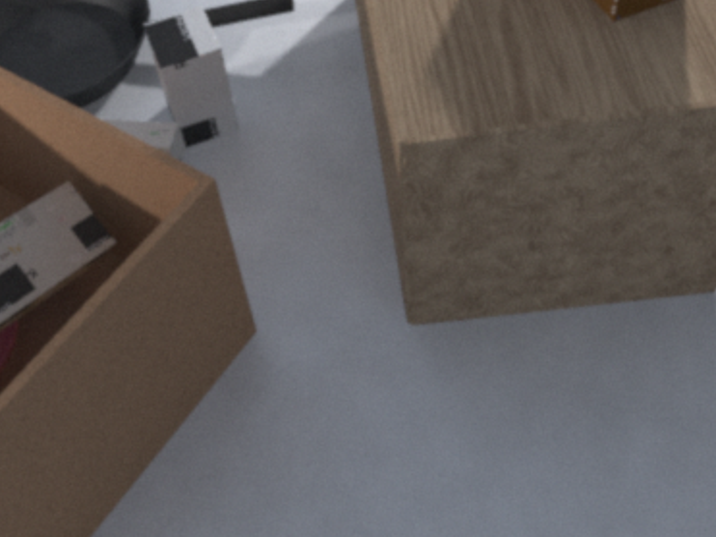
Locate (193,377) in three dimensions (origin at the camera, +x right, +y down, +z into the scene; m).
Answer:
(-0.138, 0.090, 0.824)

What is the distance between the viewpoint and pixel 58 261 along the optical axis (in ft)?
2.58

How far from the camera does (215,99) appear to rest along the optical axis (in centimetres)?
97.9

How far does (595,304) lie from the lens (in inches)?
34.85

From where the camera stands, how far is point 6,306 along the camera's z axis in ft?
2.46

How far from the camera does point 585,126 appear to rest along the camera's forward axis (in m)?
0.69

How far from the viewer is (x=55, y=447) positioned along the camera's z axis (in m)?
0.69

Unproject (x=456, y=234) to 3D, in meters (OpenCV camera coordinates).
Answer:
(0.077, -0.028, 0.777)

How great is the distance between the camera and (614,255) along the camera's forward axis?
2.705 ft

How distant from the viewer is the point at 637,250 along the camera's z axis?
0.82 meters

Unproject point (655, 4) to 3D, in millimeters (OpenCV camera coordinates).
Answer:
(223, -199, 738)

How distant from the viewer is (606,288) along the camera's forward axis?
2.840ft
